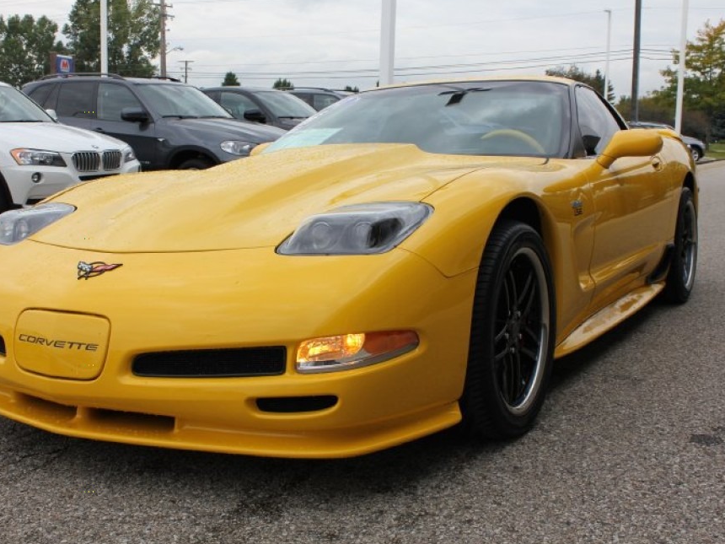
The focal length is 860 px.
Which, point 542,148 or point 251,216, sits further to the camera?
point 542,148

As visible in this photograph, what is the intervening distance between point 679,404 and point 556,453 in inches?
30.6

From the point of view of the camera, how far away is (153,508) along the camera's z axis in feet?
7.45

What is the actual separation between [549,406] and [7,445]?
1.87 metres

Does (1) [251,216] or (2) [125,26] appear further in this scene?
(2) [125,26]

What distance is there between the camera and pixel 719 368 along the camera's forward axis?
12.3ft

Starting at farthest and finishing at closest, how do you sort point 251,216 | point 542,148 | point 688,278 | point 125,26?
point 125,26 > point 688,278 > point 542,148 > point 251,216

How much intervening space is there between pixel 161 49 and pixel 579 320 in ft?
161

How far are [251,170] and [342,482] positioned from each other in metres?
1.36

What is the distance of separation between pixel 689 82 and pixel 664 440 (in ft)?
165

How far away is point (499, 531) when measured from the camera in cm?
215

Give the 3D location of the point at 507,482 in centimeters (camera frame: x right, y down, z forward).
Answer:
(41, 60, 246)

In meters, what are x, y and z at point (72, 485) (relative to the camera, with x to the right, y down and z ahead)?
(-0.82, 0.60, 2.41)

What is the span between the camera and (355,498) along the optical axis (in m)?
2.35

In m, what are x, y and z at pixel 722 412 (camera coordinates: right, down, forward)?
(1.30, 0.51, 3.13)

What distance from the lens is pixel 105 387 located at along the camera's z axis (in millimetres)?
2309

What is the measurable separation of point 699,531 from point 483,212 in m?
1.07

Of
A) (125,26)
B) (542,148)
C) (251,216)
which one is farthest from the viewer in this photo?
(125,26)

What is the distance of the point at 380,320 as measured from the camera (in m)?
2.27

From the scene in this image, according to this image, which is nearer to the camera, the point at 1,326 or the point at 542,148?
the point at 1,326

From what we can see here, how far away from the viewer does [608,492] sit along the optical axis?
7.81 ft

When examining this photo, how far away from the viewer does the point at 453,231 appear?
2.49m

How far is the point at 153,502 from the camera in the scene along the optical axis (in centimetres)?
231
